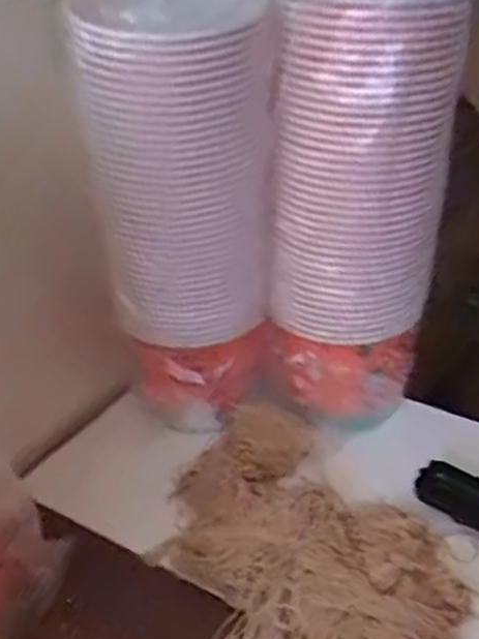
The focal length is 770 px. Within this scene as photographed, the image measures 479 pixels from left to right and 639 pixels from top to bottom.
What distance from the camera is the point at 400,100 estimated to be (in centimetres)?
65.3

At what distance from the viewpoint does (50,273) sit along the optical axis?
30.99 inches

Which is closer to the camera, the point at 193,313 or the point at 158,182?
the point at 158,182

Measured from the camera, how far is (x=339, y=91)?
66.7cm

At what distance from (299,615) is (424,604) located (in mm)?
102

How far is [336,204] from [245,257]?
100mm

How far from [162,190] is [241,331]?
16.7 cm

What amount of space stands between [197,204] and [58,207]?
13.9cm

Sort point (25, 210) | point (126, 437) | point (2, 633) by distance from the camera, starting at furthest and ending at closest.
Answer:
point (126, 437) > point (25, 210) > point (2, 633)

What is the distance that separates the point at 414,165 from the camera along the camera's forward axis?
690mm

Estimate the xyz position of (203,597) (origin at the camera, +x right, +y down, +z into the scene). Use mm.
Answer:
(-33, 249, 673)

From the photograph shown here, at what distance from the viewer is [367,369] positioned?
2.602 feet

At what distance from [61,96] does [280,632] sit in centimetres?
48.1

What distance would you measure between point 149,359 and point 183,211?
0.548 ft

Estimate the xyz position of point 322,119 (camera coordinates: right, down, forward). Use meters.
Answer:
(0.073, -0.174, 0.691)

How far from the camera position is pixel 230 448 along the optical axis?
76.5 cm

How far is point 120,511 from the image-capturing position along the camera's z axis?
2.810 ft

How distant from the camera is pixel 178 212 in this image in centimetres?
71.2

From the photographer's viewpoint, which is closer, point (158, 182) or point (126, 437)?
point (158, 182)

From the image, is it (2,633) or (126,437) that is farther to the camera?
(126,437)

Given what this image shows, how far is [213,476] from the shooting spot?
2.479 ft

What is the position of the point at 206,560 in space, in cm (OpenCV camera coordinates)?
(-2.9, 21.4, 66.7)

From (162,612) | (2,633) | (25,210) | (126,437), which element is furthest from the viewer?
(126,437)
